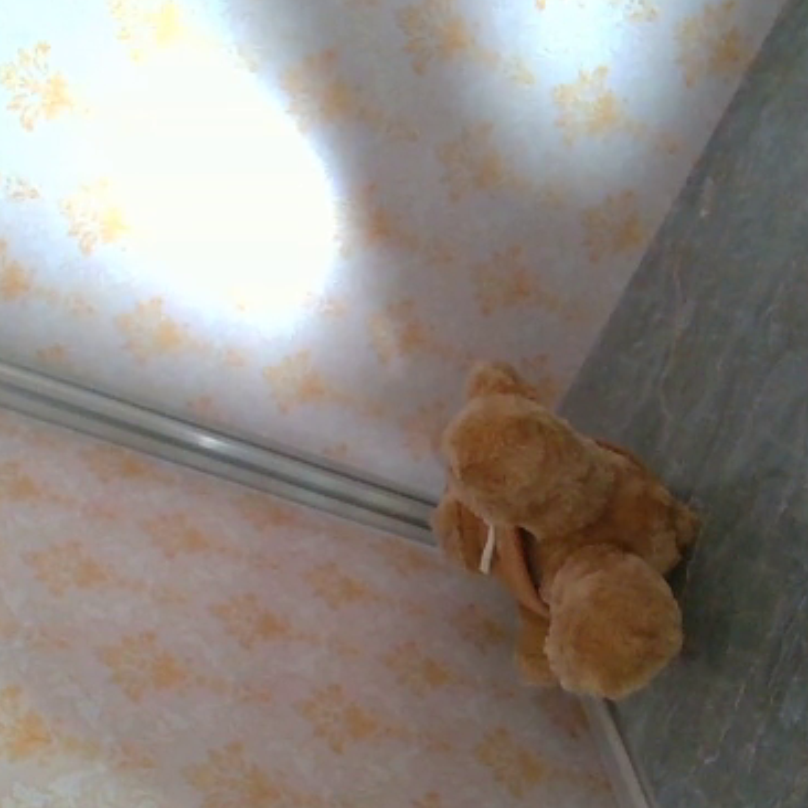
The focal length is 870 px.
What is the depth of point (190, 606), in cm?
57.9
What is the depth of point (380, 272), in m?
0.69
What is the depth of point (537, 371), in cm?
74.3
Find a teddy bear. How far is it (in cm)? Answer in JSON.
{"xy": [553, 511], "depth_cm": 43.9}
